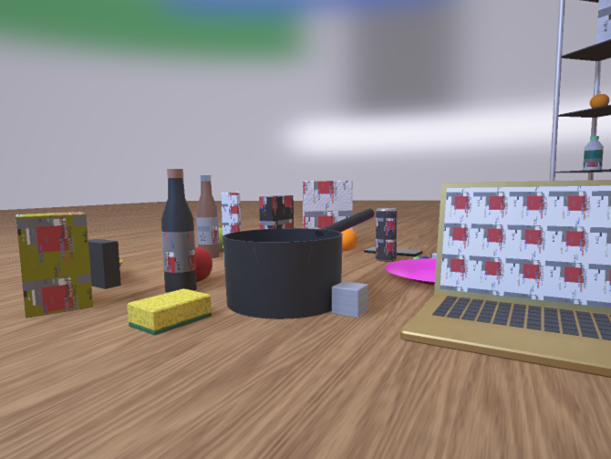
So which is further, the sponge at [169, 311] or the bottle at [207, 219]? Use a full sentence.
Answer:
Comparing how far the sponge at [169, 311] and the bottle at [207, 219] are from the camera, the farther is the bottle.
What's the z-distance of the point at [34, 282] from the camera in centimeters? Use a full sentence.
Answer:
The distance from the camera to the point at [34, 282] comes out to 61.0 cm.
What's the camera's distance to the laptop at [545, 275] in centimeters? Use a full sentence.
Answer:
The laptop at [545, 275] is at a depth of 61.9 cm.
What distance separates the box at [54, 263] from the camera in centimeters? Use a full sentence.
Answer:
The picture puts the box at [54, 263] at a depth of 62.4 cm.
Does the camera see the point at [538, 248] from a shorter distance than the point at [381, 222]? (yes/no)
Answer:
Yes
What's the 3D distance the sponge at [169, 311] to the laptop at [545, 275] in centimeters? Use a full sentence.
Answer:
The distance separating the sponge at [169, 311] and the laptop at [545, 275] is roughly 54.8 cm.
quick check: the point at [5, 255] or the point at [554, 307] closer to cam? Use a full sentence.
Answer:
From the camera's viewpoint, the closer of the point at [5, 255] and the point at [554, 307] is the point at [554, 307].
